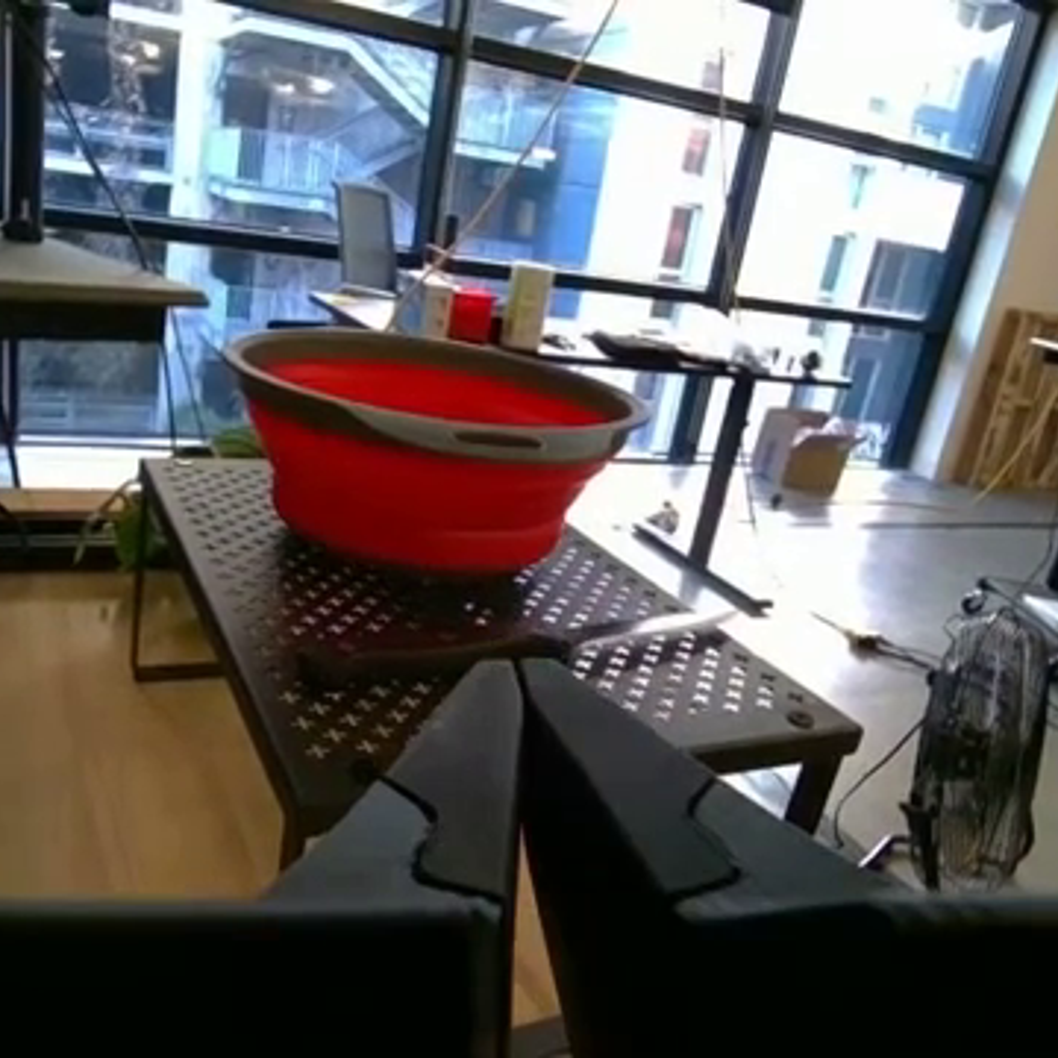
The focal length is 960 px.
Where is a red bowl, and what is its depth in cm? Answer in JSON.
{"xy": [436, 451], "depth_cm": 35.9}
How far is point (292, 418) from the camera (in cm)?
38.8
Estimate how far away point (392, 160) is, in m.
3.555
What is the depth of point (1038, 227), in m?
4.570
